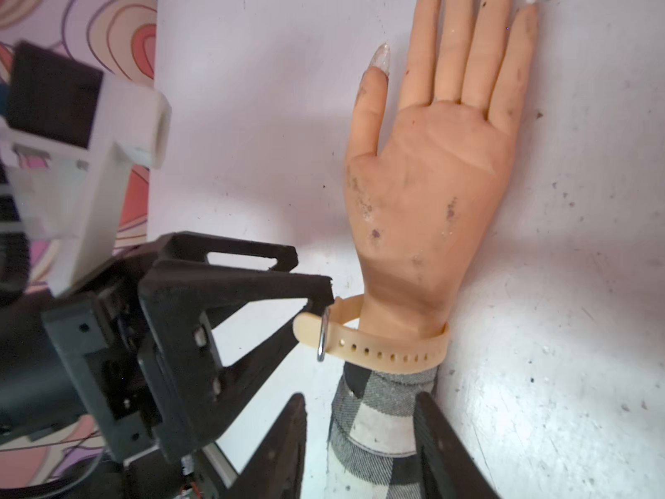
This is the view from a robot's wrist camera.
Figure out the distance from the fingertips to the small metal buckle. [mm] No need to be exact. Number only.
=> 41
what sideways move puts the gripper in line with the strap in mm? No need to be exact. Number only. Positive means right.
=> +13
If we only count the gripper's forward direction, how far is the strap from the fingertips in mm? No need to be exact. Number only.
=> 30
